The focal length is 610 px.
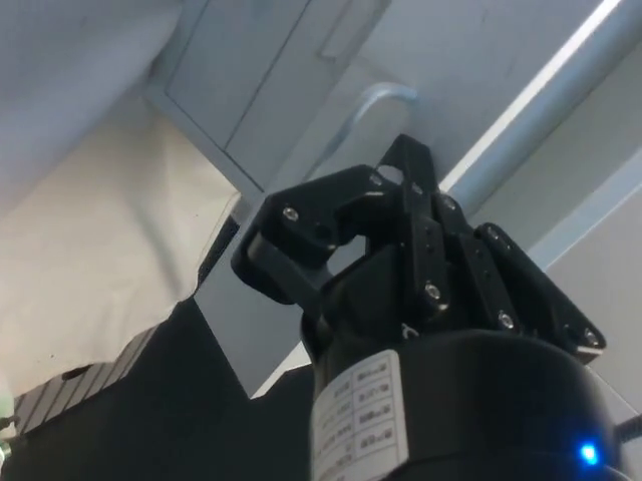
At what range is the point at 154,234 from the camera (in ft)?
2.490

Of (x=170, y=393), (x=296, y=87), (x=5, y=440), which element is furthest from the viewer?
(x=170, y=393)

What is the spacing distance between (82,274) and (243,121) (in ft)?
1.091

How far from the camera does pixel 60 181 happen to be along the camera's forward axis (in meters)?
0.548

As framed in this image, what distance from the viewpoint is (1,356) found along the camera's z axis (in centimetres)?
71.3

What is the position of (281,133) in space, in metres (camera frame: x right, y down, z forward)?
(-0.032, -0.092, 0.476)

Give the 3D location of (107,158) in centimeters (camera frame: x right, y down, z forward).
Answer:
(-20.0, -8.6, 57.1)

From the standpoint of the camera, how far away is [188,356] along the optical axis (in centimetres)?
120.5

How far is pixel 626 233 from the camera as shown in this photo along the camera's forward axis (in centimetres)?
114.3

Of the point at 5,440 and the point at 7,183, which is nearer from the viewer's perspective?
the point at 7,183

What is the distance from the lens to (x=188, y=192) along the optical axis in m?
0.739

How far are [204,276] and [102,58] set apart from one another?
2.062 ft

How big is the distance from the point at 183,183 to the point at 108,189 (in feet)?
0.361

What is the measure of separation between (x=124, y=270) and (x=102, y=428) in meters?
0.453

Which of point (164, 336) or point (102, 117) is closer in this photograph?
point (102, 117)

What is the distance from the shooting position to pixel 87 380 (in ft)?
3.342

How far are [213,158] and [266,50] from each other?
0.346ft

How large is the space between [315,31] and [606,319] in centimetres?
100.2

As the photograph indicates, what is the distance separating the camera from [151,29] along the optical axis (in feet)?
1.562

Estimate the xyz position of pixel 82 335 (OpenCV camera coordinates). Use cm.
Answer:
(-32.9, 11.5, 84.3)

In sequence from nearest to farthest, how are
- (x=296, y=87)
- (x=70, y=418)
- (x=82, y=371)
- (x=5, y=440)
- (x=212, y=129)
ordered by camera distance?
(x=296, y=87)
(x=212, y=129)
(x=5, y=440)
(x=82, y=371)
(x=70, y=418)

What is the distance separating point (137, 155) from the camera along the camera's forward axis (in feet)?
1.967

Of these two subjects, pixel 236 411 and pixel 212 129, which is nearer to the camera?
pixel 212 129
